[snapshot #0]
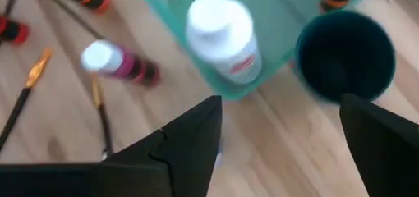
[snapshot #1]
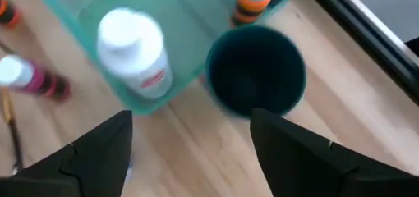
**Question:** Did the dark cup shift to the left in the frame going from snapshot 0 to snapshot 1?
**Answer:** Yes.

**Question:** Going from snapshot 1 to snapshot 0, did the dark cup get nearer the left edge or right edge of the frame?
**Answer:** Right edge.

